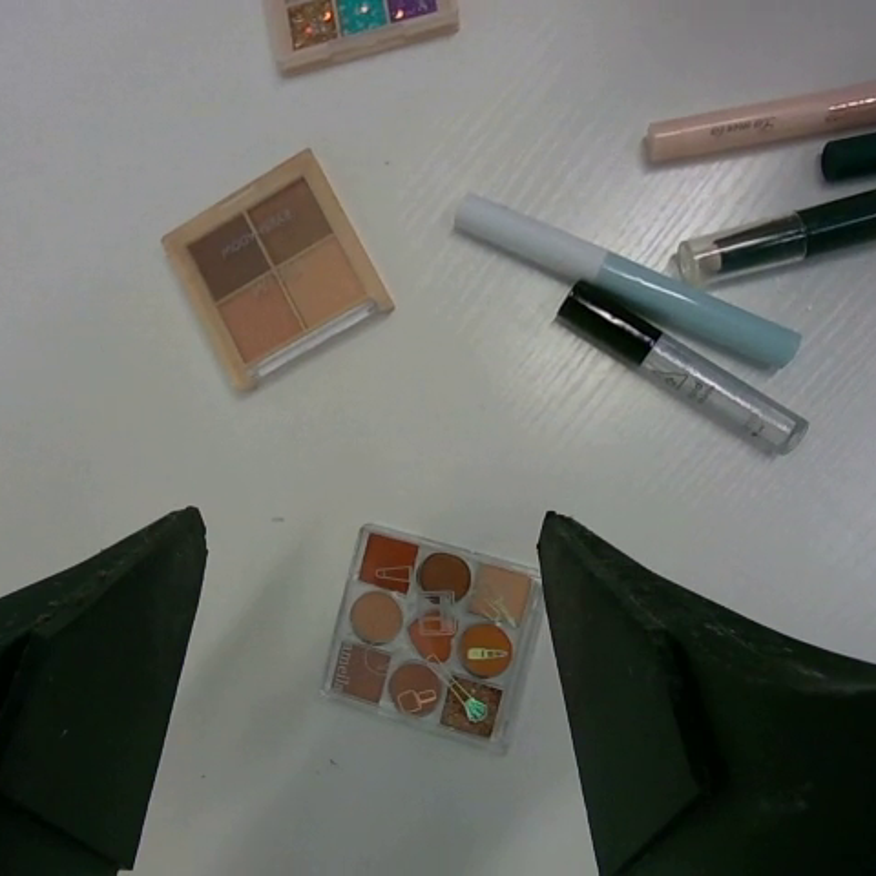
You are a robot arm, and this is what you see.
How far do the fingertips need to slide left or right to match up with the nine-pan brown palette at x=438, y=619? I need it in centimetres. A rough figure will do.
2 centimetres right
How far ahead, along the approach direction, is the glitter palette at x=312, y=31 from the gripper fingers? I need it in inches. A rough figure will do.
8 inches
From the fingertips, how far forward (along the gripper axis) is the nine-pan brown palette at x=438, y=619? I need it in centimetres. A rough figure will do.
3 centimetres
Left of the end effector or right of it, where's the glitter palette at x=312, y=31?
left
